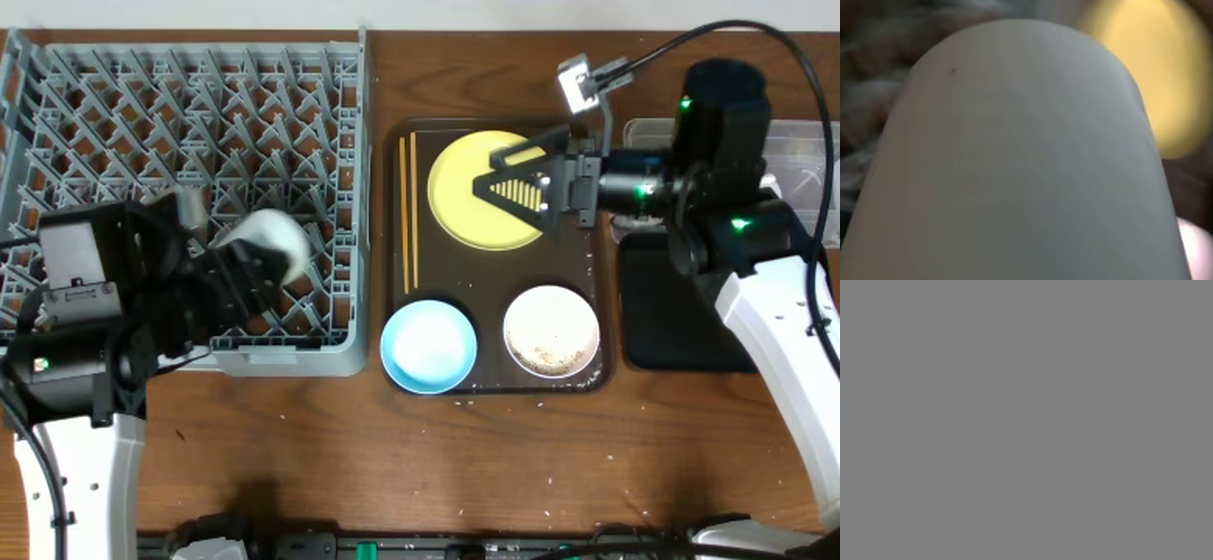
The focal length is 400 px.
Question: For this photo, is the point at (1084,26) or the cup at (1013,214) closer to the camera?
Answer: cup at (1013,214)

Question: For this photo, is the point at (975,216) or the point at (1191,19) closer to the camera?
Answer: point at (975,216)

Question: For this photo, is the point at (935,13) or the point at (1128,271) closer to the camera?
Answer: point at (1128,271)

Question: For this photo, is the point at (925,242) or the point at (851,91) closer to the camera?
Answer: point at (925,242)

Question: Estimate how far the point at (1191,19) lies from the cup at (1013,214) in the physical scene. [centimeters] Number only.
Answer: 55.1

